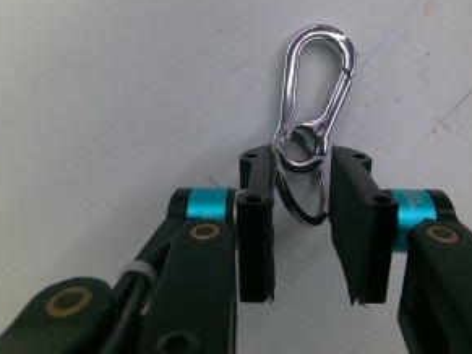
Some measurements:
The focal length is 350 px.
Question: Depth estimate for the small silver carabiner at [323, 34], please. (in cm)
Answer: 11 cm

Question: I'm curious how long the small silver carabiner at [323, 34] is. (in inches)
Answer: 2 in

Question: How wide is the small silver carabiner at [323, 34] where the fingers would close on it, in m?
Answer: 0.02 m

